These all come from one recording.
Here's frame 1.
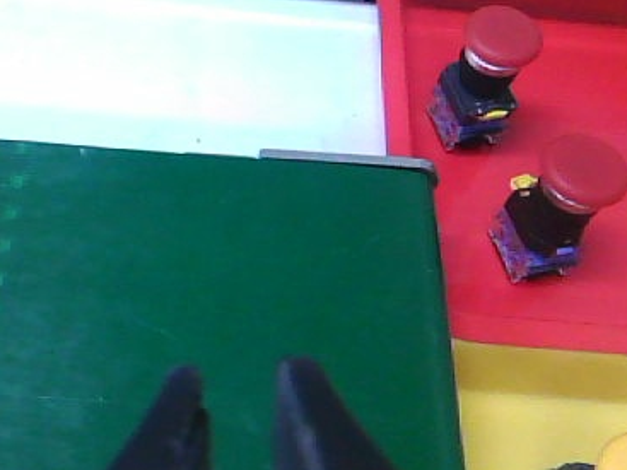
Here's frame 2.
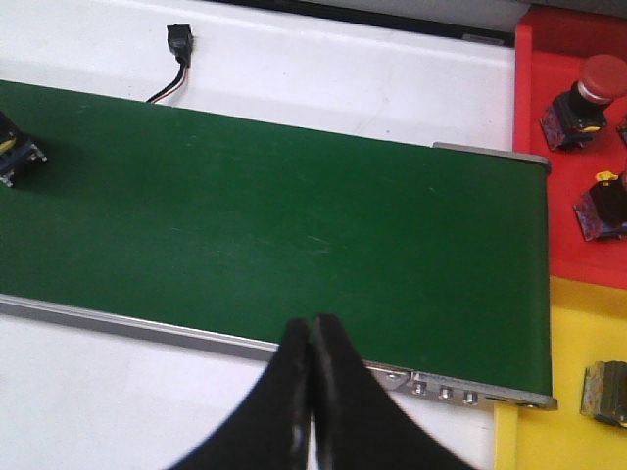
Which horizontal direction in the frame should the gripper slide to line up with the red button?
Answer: right
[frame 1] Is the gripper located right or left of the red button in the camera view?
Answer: left
